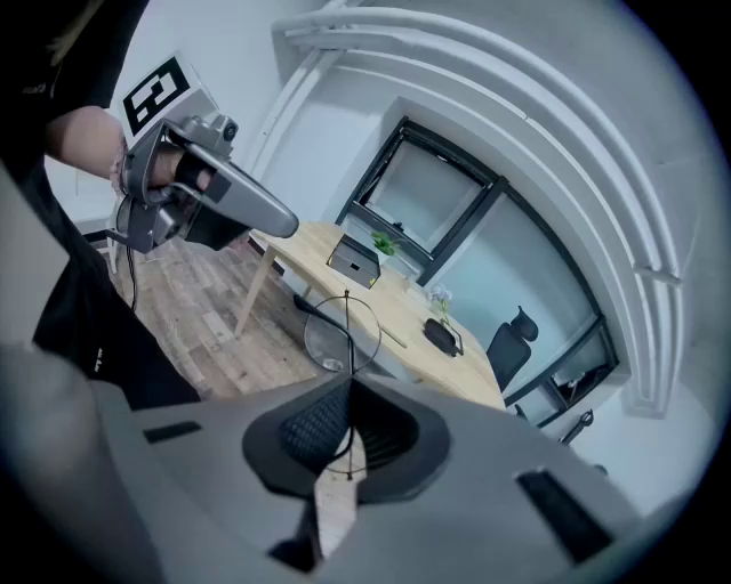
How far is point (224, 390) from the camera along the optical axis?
655 millimetres

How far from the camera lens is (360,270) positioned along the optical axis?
2.105 ft

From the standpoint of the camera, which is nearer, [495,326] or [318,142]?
[318,142]

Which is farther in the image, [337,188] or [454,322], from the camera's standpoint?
[337,188]

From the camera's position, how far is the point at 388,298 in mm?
729

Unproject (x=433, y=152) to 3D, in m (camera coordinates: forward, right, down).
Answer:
(1.085, 0.590, -1.102)

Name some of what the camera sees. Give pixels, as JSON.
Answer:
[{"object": "glasses", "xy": [343, 332]}]

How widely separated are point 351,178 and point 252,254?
3.944 feet

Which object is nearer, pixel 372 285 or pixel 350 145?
pixel 372 285

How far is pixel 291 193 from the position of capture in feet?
4.12

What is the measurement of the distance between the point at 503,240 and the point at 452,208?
501 millimetres

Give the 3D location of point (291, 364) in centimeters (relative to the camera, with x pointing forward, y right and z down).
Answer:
(100.7, -42.9, 47.1)

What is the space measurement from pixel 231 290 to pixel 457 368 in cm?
148.8

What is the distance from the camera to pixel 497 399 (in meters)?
0.57

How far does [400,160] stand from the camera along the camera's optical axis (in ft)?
4.25

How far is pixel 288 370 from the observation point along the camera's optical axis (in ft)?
3.17

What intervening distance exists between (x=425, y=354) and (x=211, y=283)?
4.747ft

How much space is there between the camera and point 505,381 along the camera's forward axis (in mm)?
978
